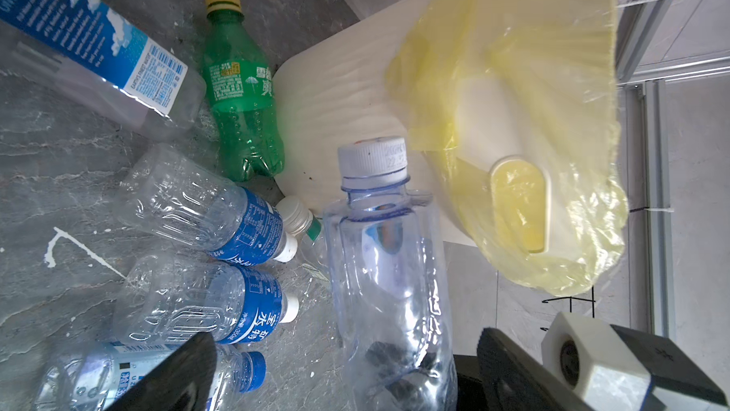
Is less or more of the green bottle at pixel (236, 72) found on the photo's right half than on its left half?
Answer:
less
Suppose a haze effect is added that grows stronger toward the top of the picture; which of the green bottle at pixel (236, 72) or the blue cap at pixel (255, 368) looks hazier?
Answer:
the green bottle
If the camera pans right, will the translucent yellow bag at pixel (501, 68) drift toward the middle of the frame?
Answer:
yes
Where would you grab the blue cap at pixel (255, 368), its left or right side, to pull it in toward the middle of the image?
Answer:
right
